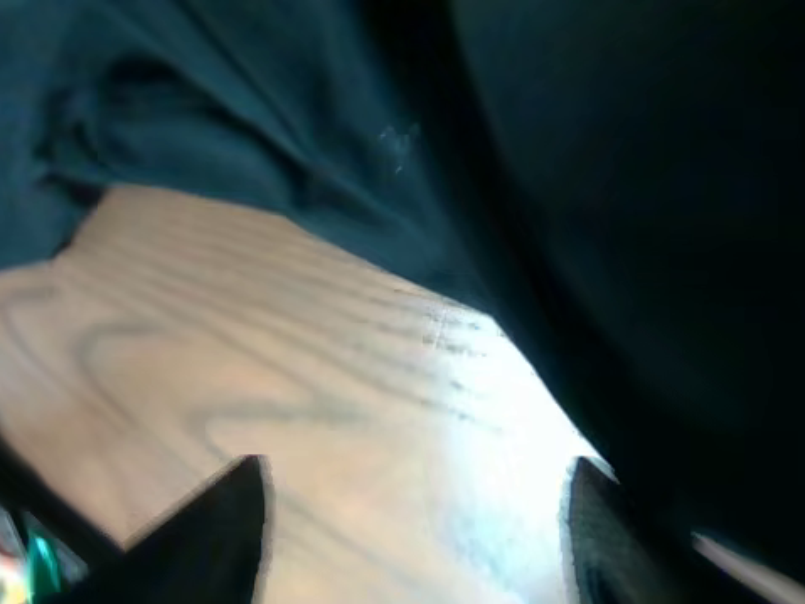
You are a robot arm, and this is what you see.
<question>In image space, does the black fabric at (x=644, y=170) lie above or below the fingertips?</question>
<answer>Above</answer>
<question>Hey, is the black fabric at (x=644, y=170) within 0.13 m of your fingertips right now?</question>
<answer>Yes</answer>
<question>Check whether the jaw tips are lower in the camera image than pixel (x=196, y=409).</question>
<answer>Yes</answer>
